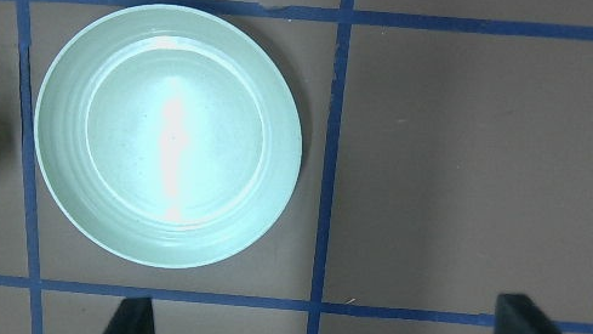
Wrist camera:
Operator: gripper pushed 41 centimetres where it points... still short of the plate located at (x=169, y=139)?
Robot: no
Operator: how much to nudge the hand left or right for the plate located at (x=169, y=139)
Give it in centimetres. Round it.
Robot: left: 10 centimetres
